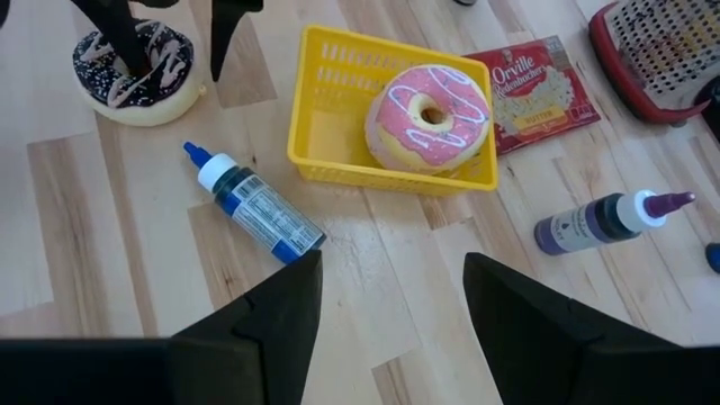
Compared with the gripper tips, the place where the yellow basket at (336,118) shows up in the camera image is higher.
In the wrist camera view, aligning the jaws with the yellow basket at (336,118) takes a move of 3.1 cm to the left and 1.3 cm up.
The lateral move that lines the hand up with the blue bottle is 7.9 cm to the left.
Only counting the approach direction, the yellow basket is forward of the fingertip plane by 22.6 cm.
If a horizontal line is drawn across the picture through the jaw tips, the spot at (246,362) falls below it.
